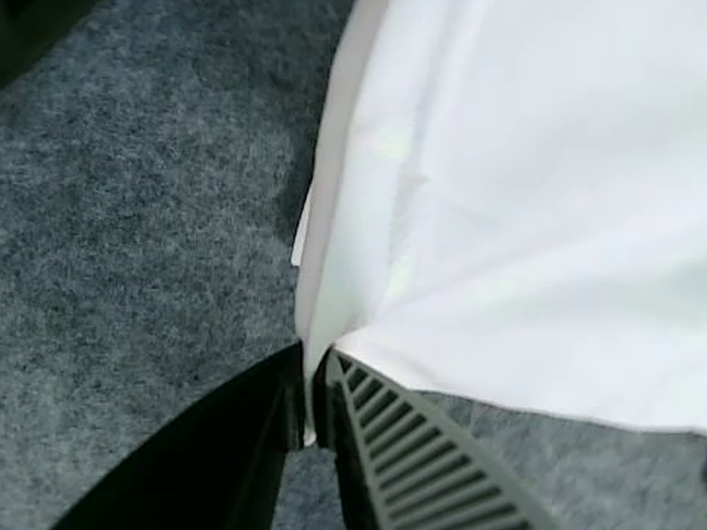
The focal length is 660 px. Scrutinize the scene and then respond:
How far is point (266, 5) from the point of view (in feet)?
0.569

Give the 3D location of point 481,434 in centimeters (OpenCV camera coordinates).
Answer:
(4.4, 5.8, 23.1)

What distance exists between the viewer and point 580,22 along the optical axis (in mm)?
170

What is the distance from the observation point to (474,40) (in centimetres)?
16.7

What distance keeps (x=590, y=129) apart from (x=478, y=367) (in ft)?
0.254

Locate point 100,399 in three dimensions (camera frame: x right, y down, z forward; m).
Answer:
(-0.085, 0.045, 0.220)

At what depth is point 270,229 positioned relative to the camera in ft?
0.654

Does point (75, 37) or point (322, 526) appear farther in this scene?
point (322, 526)

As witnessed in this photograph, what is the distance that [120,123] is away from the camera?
0.184 m

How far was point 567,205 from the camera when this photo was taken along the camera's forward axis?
0.611ft

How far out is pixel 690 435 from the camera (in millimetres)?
237

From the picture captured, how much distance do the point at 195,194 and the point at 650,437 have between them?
0.175 metres

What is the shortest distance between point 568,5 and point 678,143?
5.0 centimetres

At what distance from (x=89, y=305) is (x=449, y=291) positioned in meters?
0.111

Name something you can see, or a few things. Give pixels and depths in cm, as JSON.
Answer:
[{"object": "cloth", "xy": [576, 135], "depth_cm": 18.1}]

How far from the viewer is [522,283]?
0.196m
